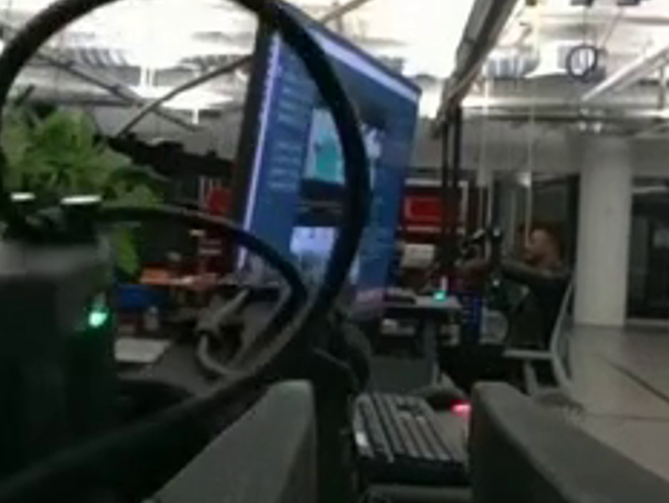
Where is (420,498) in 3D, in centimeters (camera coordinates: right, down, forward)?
(10.8, 31.2, 117.5)

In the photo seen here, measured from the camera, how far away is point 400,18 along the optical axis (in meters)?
5.411

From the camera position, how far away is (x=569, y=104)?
5645 millimetres

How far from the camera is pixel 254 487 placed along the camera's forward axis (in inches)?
3.06

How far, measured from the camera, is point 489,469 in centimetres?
9.6

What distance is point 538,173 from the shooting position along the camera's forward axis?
5668 mm

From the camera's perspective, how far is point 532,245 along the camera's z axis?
18.362 feet

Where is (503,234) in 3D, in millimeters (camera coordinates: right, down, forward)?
(1008, -101, 5605)

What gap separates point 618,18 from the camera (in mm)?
5620

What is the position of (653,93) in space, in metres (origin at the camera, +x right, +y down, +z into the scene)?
(1.913, -0.948, 5.650)

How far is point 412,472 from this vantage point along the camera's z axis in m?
1.208

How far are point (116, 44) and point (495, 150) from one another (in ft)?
7.561

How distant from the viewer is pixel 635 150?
5685mm
